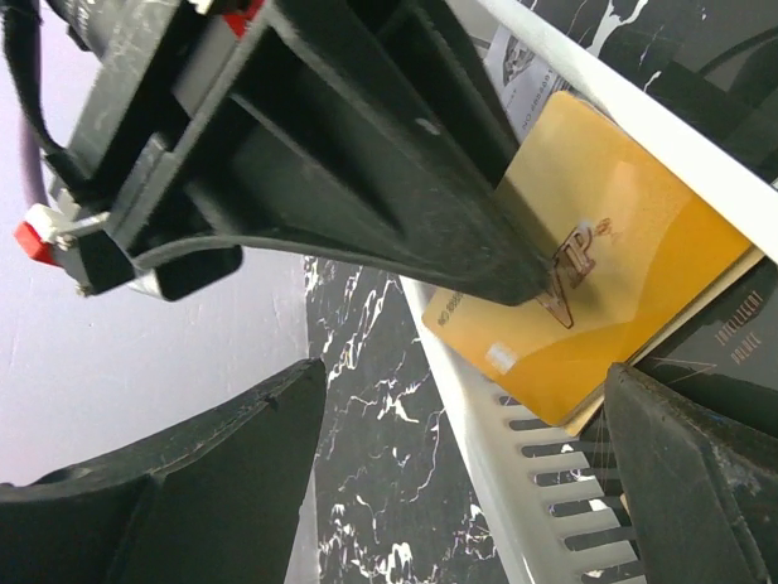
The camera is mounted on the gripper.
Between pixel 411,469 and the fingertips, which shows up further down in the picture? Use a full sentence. In the picture, pixel 411,469 appears further down.
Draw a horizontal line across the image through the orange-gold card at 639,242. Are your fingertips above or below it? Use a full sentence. In the image, the fingertips are below the orange-gold card at 639,242.
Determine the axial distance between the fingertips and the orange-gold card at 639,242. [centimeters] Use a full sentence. In the pointing direction, the distance still to close between the jaws and the orange-gold card at 639,242 is 1.2 cm.
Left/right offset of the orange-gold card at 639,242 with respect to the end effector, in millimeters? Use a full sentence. With respect to the gripper tips, the lateral displacement of the orange-gold card at 639,242 is 42 mm to the right.
